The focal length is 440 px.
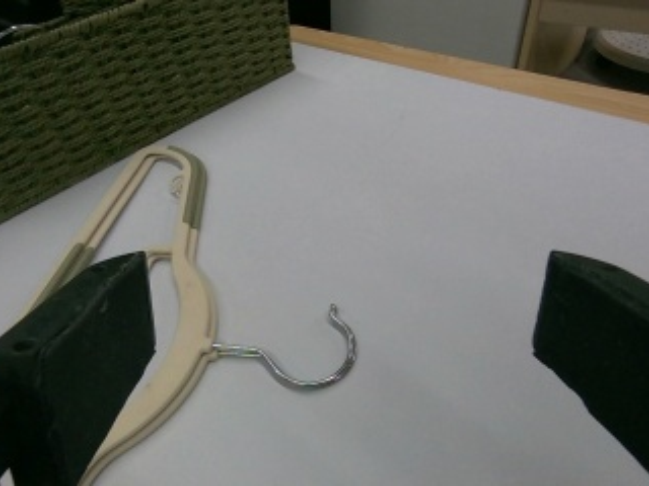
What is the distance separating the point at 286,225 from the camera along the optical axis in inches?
12.67

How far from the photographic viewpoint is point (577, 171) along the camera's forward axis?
1.107 feet

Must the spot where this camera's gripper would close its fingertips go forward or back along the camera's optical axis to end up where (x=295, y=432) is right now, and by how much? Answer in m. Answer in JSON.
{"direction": "forward", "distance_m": 0.099}

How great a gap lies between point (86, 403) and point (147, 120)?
1.284 ft

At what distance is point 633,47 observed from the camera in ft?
5.150

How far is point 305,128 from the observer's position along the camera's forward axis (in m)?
0.422

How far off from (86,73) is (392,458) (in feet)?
1.190

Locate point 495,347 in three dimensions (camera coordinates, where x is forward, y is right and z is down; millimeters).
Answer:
(237, 90, 55)

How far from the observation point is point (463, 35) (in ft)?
4.765

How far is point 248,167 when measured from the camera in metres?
0.383

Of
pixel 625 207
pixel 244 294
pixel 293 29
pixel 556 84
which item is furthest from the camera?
pixel 293 29

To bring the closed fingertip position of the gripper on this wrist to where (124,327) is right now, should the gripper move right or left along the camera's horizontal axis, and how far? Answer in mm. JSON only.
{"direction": "left", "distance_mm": 41}

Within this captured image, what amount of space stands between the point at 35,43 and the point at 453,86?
14.78 inches

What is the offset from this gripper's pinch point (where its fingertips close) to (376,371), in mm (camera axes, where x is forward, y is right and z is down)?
(120, 24, 61)

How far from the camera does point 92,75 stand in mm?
358

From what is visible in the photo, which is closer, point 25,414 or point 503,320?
point 25,414

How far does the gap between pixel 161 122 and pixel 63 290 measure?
15.12 inches

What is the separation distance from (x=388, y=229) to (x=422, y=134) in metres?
0.129

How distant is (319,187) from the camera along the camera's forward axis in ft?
1.154

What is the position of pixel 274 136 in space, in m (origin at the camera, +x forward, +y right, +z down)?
(0.415, -0.047, -0.100)

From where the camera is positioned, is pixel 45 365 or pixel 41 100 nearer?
pixel 45 365

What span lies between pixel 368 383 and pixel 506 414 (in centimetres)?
6.6

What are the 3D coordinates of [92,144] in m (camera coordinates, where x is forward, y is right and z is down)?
(0.380, -0.206, -0.087)

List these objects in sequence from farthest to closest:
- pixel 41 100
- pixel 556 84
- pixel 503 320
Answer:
1. pixel 556 84
2. pixel 41 100
3. pixel 503 320

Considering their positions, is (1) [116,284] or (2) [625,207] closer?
(1) [116,284]

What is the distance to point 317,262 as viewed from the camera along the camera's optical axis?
29.3 cm

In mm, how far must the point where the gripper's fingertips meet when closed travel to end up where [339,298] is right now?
159
